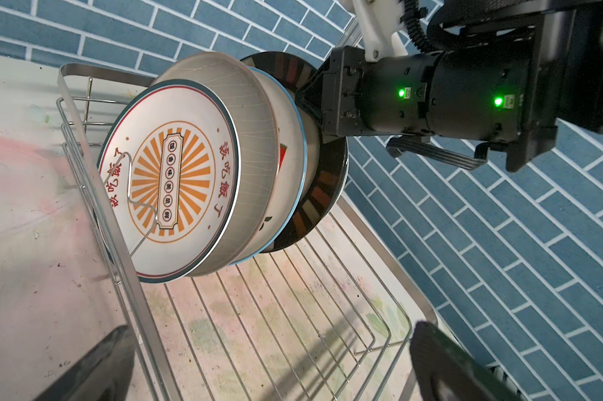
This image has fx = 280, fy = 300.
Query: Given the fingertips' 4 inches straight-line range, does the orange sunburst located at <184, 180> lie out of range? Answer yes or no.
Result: Yes.
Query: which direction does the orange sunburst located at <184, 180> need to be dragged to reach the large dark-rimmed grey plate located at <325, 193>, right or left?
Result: Right.
